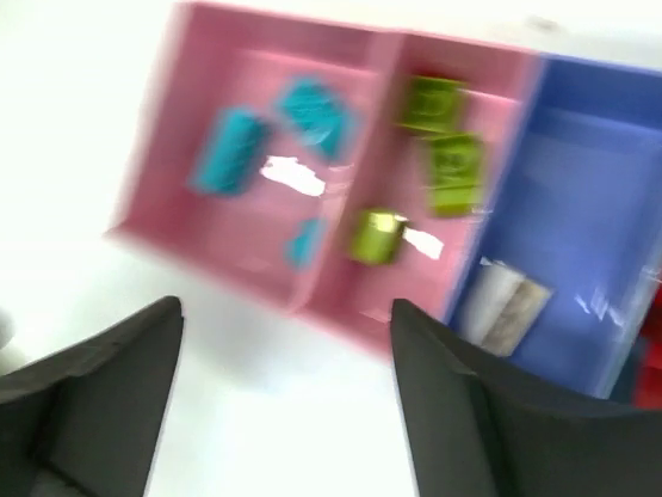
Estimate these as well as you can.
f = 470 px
Along the direction of approach, how far does the pale beige lego seen at [507, 305] lie ahead of the tips in millimetres? Answer: 60 mm
The pale beige lego seen at [507, 305]: left or right of the hand? Answer: right
Do we move right or left to line up with the periwinkle bin seen at [602, 143]? Answer: right
100 mm forward along the gripper axis — would that still leave it short of the periwinkle bin seen at [602, 143]? Answer: yep
